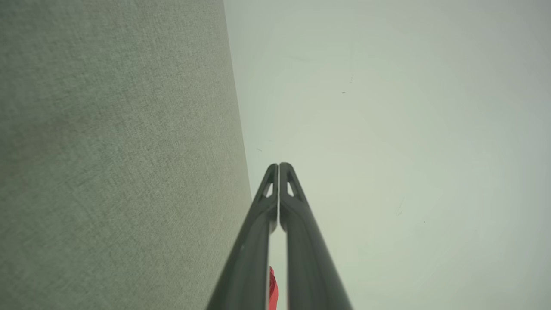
How far does the surface at <484, 72> lie from the point of view of this shot?
34.2 cm.

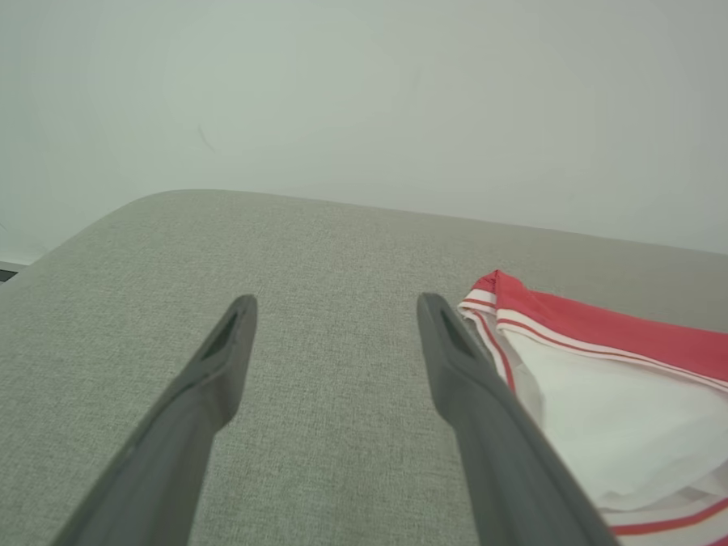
How far does the surface at <301, 384> lie from the point of view of this shot?
22.8 cm.

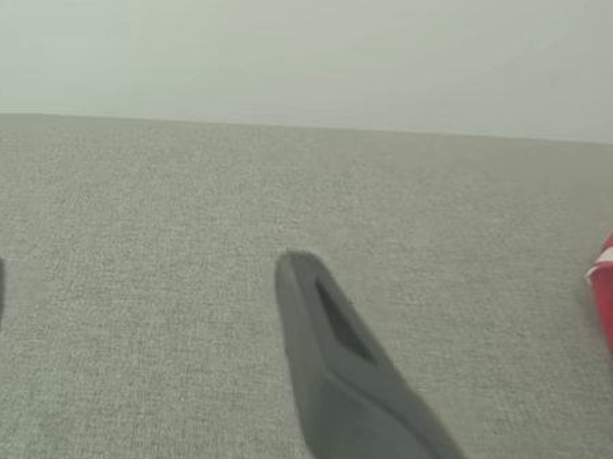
How far does the surface at <130, 151> lie from the point of view of this shot?
43.7 cm.

